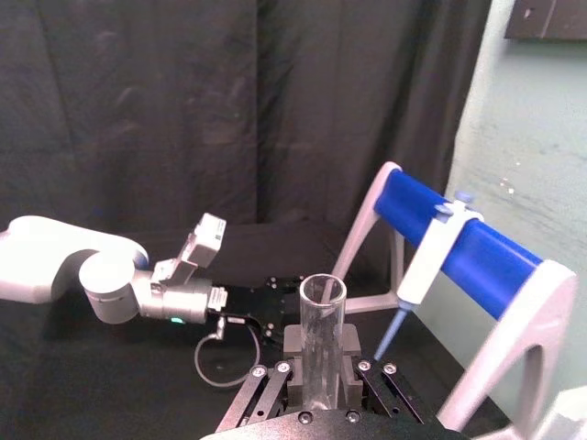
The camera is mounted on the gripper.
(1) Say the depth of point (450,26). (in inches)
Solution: Approx. 29.6 inches.
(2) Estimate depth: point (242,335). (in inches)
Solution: Approx. 22.4 inches.
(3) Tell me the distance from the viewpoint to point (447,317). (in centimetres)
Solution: Approx. 98.9 centimetres.
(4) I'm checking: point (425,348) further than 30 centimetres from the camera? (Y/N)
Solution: Y.
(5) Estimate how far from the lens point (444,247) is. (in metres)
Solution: Approx. 0.392 metres.
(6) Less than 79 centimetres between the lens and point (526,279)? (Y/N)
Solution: Y.
